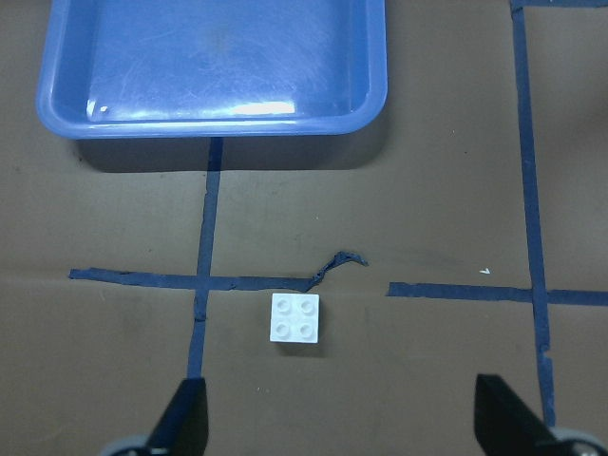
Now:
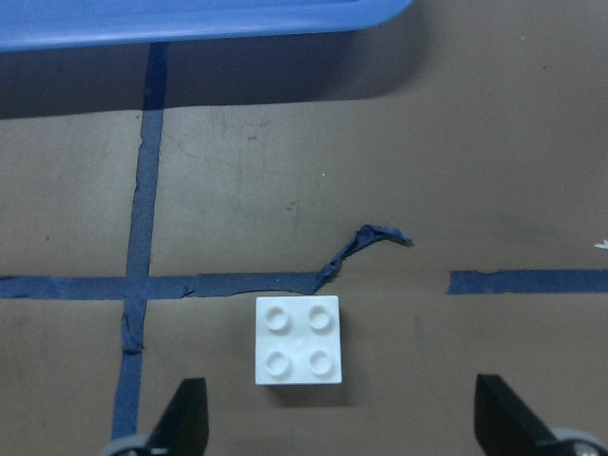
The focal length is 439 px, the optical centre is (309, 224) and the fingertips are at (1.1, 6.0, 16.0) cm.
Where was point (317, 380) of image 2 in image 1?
[303, 340]
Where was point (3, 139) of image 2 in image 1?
[121, 186]
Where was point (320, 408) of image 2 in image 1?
[306, 356]
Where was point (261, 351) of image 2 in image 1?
[274, 323]
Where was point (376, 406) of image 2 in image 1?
[338, 358]
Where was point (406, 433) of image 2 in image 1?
[354, 374]
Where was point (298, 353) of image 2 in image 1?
[294, 325]
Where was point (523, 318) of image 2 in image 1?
[430, 313]
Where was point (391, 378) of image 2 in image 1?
[348, 342]
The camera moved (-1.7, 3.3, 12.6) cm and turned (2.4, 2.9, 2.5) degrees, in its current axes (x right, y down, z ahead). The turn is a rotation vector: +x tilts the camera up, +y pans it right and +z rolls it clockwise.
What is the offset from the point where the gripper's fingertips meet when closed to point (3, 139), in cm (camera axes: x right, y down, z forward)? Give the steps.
In image 1: (121, 186)
Lens distortion: small
Corrected for the turn = (121, 186) rotated by (-2.4, -2.9, -2.5) degrees = (93, 213)
Disparity in x = 93 - 3 = 90 px
Pixels from centre = 93 - 309 = -216 px
Depth = (focal length * move right - pixels from centre * move ahead) / disparity = (439 * (-1.7) - (-216) * 12.6) / 90 = (-746.3 - (-2721.6)) / 90 = 1975.3 / 90 = 21.9 cm
Right of the camera = (x - centre x) * depth / focal length = (3 - 309) * 21.9 / 439 = -15.3 cm
Down from the camera = (y - centre y) * depth / focal length = (139 - 224) * 21.9 / 439 = -4.2 cm
From the fingertips = (right, down, depth) - fingertips = (-15.3, -4.2, 21.9) - (1.1, 6.0, 16.0) = (-16.4, -10.2, 5.9) cm
Between the fingers? no
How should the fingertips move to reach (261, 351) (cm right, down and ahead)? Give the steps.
In image 1: (274, 323)
Lens distortion: small
Corrected for the turn = (274, 323) rotated by (-2.4, -2.9, -2.5) degrees = (256, 345)
Disparity in y = 345 - 351 = -6 px, too small to triangulate
Depth ~ 16.4 cm
Right of the camera = (x - centre x) * depth / focal length = (261 - 309) * 16.4 / 439 = -1.8 cm
Down from the camera = (y - centre y) * depth / focal length = (351 - 224) * 16.4 / 439 = 4.7 cm
From the fingertips = (right, down, depth) - fingertips = (-1.8, 4.7, 16.4) - (1.1, 6.0, 16.0) = (-2.9, -1.3, 0.4) cm
Between the fingers? maybe
